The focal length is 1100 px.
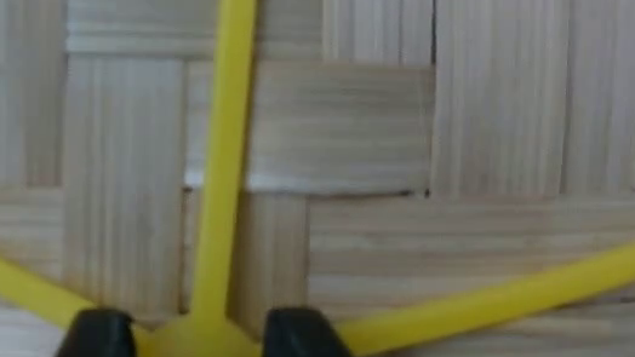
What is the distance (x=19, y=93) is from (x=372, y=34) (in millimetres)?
45

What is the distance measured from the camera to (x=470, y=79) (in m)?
0.141

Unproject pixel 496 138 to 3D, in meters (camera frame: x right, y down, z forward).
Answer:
(0.022, -0.005, 0.143)

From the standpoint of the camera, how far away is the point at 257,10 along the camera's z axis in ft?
0.449

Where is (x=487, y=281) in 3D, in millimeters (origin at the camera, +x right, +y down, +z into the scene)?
(21, 13, 145)

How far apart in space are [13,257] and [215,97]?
0.033 m

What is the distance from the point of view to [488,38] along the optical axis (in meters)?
0.141

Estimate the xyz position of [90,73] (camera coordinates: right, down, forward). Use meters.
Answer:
(-0.028, -0.013, 0.135)

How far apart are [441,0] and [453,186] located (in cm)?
2.4

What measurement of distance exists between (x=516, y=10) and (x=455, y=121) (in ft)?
0.052

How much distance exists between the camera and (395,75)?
14.0 centimetres

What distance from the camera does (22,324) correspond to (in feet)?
0.453

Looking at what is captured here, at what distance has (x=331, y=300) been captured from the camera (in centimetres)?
14.3

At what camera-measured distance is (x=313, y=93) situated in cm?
13.9

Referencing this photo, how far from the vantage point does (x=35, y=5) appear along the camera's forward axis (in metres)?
0.133

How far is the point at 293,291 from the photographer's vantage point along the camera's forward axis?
0.142 meters

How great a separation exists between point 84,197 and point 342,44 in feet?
0.124

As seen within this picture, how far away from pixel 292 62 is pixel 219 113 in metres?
0.011
